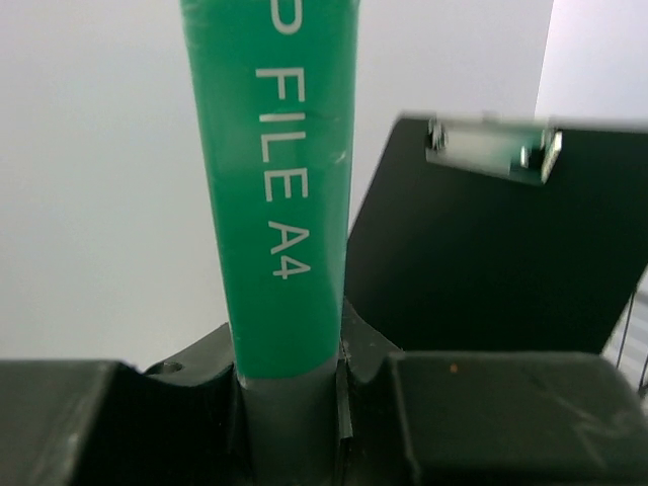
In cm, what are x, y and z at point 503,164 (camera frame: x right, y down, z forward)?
(9.4, -4.3, 20.1)

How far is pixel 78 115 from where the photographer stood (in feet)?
1.055

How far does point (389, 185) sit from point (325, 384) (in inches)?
8.57

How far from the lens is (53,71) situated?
1.001 ft

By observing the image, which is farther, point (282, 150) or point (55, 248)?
point (55, 248)

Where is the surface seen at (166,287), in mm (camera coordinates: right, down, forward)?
(-156, 38, 402)

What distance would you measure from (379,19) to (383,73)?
0.048m

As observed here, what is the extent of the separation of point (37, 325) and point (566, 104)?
0.584 meters

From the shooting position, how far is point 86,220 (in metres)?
0.353

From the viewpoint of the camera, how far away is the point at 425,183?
0.249 metres

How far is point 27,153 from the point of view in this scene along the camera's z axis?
31.9 cm

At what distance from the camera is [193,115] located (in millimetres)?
351

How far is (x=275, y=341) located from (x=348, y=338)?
0.078 ft

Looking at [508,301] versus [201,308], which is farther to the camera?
[201,308]

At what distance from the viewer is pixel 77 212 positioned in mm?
348

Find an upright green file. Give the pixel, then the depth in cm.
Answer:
[278,182], 6.1 cm

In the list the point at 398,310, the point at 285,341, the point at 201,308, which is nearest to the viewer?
the point at 285,341

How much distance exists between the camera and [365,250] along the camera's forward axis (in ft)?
0.954
